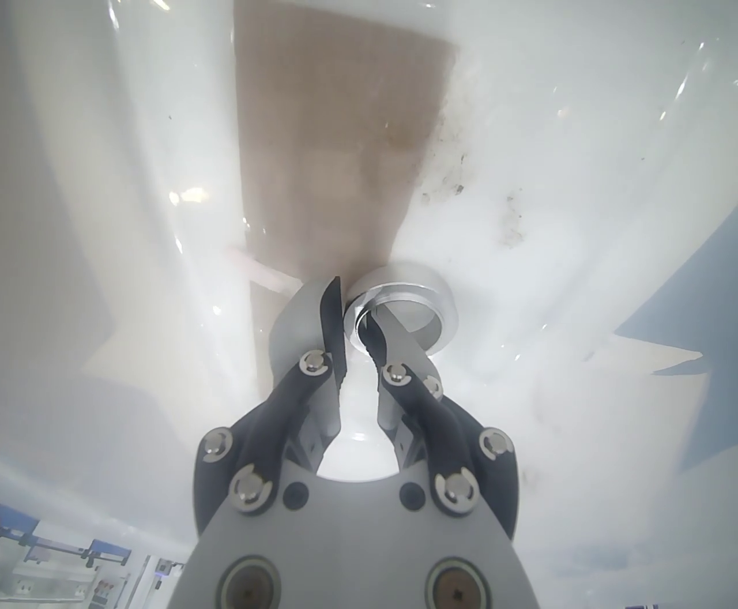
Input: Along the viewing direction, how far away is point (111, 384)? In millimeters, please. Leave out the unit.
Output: 232
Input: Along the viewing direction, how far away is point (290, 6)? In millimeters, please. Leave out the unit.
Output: 69
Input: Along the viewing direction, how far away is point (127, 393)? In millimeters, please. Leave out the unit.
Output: 239
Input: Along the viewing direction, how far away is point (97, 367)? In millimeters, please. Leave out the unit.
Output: 215
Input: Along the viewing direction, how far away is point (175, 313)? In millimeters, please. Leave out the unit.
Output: 162
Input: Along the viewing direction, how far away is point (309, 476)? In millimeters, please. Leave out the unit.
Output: 62
